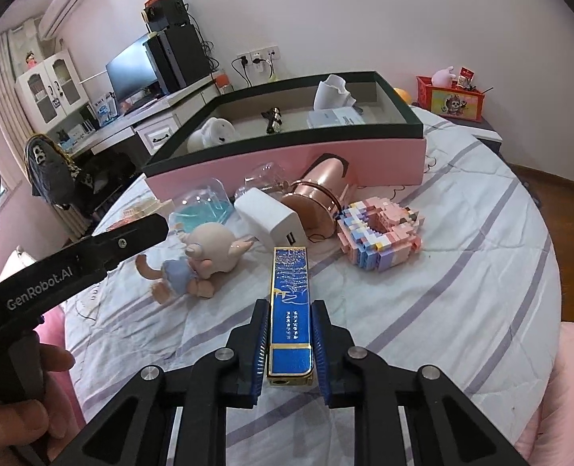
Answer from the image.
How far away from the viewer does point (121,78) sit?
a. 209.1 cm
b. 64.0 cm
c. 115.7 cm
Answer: c
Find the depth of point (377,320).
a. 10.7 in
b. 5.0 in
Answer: b
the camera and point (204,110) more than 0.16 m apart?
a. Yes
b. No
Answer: a
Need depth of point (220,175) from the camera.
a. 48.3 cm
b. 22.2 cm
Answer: b
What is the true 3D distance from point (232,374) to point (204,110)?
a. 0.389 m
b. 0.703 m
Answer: a
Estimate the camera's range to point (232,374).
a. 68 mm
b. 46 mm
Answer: a
